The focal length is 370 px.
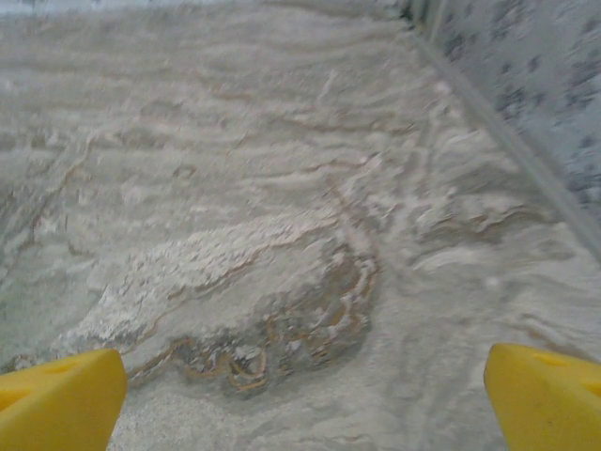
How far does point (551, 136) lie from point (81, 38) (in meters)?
0.45

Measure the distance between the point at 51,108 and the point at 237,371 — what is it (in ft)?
0.85

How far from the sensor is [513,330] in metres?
0.19

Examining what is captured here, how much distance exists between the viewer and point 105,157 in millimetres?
254

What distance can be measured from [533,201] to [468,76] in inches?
9.23

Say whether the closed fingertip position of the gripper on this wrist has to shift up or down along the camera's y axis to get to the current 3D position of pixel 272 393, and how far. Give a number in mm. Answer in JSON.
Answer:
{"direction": "down", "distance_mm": 40}

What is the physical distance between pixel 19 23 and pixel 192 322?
1.263 ft

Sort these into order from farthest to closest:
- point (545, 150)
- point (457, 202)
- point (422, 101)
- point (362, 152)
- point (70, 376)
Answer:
1. point (545, 150)
2. point (422, 101)
3. point (362, 152)
4. point (457, 202)
5. point (70, 376)

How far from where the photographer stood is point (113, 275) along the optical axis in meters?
0.20

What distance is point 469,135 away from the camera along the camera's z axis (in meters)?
0.28

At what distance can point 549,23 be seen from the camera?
0.995ft

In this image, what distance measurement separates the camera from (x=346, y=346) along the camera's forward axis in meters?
0.18

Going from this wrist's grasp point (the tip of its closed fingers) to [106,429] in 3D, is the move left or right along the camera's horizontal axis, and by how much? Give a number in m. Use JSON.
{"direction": "left", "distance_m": 0.047}

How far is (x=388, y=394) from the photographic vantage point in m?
0.17

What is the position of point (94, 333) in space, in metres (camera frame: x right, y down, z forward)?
(-0.102, 0.053, 0.179)

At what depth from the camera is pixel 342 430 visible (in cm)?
15.7

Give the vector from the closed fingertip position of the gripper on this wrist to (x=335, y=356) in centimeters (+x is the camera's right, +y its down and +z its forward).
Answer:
(1.5, 2.7, 8.3)

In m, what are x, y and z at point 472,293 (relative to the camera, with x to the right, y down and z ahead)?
(0.094, 0.037, 0.200)

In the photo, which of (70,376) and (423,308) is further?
(423,308)

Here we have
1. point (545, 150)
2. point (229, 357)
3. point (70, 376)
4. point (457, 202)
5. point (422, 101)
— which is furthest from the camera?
point (545, 150)

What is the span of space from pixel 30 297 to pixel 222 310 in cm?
10.0

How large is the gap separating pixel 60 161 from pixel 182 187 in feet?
0.30

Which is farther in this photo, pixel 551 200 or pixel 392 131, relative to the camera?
pixel 392 131

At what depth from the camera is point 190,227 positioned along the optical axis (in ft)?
0.72

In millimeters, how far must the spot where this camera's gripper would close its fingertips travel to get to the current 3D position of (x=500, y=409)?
48

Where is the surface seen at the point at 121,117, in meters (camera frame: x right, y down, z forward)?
(-0.139, -0.084, 0.282)

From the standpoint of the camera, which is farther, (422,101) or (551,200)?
(422,101)
